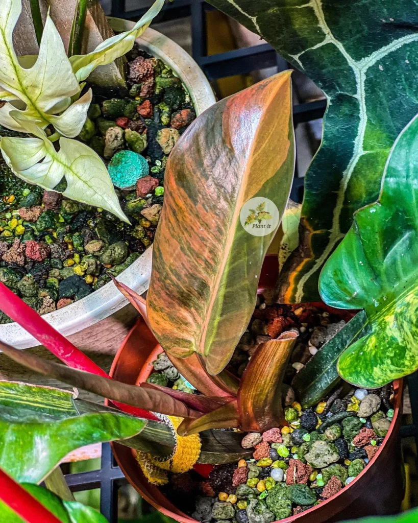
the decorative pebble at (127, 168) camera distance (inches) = 14
